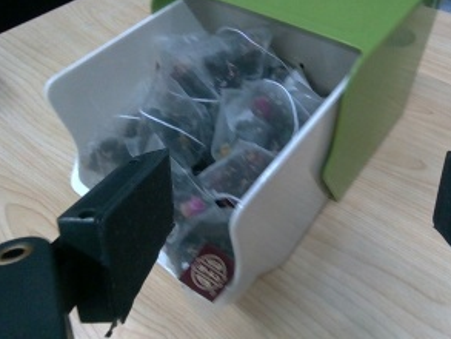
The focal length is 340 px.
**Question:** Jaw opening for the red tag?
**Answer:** 1.9 centimeters

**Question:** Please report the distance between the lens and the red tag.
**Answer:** 14.8 centimeters

